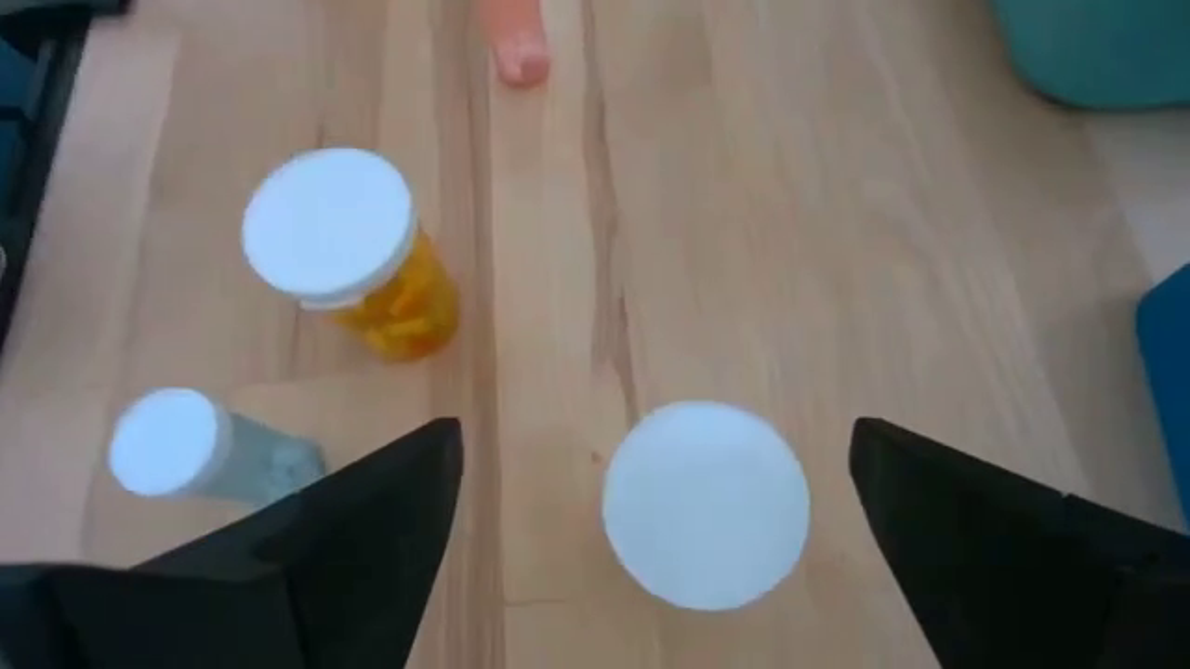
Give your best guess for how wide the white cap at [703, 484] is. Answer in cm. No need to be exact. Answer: About 4 cm.
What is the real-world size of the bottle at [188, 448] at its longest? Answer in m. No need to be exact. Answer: 0.06 m or so.
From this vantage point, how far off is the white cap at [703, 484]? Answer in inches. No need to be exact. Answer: Around 5 in.
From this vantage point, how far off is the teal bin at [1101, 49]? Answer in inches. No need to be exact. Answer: It's 8 in away.
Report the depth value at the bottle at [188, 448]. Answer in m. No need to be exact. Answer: Roughly 0.14 m.
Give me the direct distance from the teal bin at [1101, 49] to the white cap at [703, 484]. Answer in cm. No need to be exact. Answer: roughly 21 cm
